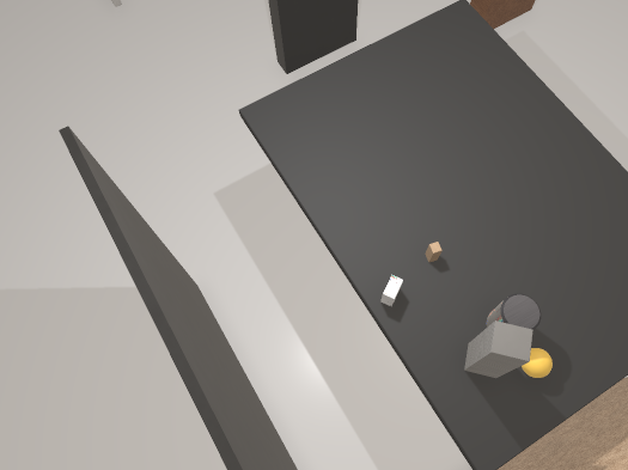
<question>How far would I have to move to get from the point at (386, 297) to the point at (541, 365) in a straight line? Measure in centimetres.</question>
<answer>31</answer>
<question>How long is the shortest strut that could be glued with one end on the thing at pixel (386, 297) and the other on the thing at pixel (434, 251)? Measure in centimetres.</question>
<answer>8</answer>
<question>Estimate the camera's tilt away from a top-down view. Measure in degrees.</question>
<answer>23</answer>
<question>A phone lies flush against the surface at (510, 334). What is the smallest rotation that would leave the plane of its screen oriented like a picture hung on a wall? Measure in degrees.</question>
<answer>90</answer>
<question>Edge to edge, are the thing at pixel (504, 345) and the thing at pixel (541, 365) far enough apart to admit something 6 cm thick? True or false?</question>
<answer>false</answer>
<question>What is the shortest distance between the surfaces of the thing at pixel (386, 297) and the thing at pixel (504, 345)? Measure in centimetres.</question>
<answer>17</answer>
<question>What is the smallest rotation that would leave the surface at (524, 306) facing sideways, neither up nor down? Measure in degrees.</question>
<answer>90</answer>
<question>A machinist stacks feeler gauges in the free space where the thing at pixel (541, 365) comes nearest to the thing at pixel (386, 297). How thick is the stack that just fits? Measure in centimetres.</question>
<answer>27</answer>
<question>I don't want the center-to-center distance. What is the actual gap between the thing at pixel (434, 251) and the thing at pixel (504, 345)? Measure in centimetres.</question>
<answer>18</answer>
